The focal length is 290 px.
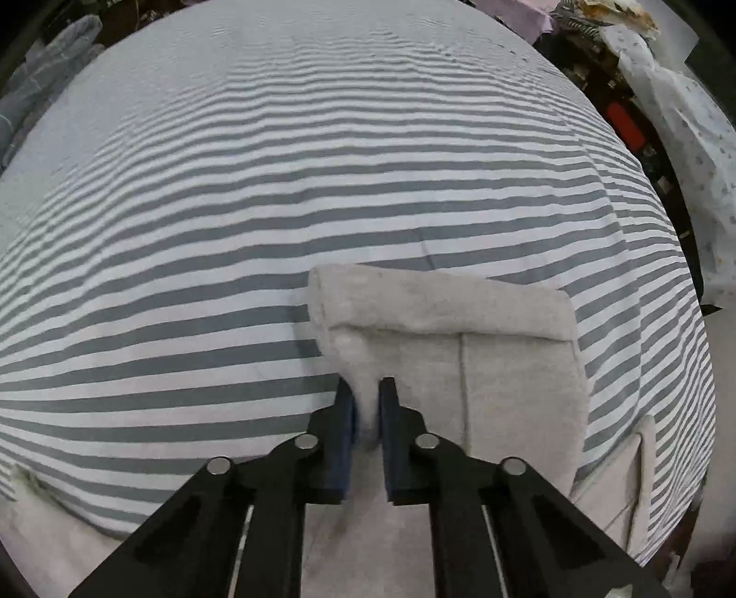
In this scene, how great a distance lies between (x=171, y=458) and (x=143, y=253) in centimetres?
10.8

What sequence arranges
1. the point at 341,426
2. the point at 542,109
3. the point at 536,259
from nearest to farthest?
the point at 341,426
the point at 536,259
the point at 542,109

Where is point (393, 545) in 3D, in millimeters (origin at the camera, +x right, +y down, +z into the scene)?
(11, 104, 87)

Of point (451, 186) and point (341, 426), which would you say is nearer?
point (341, 426)

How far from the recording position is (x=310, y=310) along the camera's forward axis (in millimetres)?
114

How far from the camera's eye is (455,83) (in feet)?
0.639

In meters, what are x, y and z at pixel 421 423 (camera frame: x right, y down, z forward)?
(0.017, 0.039, 0.082)

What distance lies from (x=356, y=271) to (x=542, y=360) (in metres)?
0.095

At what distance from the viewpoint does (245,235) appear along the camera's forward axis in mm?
128

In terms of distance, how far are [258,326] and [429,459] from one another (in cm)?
8.6

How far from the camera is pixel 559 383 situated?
0.357 ft

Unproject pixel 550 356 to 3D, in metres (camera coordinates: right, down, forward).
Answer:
(0.087, 0.026, 0.113)

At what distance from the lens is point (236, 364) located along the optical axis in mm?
109

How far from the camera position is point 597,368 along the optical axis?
4.81 inches

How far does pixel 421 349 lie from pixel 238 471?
0.268ft

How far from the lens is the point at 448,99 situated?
18.2 centimetres

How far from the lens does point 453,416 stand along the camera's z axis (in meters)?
0.106

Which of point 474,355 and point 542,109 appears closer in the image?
point 474,355

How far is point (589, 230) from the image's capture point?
0.153 meters

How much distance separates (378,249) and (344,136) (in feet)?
0.272

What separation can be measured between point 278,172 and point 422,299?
105mm

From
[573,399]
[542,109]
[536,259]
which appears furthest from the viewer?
[542,109]
